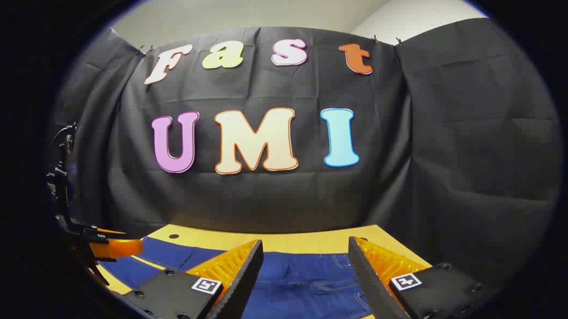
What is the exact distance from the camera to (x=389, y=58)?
0.915 metres

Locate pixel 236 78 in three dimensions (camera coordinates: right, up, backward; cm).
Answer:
(-26.3, 48.5, -81.2)

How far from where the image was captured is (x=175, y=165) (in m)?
0.770

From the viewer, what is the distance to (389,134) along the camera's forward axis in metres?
0.881

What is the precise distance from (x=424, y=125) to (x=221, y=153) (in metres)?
1.153

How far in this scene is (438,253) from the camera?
547 millimetres

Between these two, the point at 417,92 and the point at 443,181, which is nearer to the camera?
the point at 443,181

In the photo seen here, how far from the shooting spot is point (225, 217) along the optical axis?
2.651 feet

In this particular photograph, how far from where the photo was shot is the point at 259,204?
0.813m

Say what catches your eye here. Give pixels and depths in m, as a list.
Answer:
- jeans [305, 284]: 0.375 m

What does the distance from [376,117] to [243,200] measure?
0.884 metres

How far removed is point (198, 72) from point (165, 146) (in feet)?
1.601

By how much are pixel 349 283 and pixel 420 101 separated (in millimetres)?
1168

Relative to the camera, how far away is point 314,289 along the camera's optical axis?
34.7 cm

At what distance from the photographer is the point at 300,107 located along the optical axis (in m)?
0.851

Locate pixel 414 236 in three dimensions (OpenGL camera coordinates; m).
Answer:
(0.808, -0.553, -0.776)
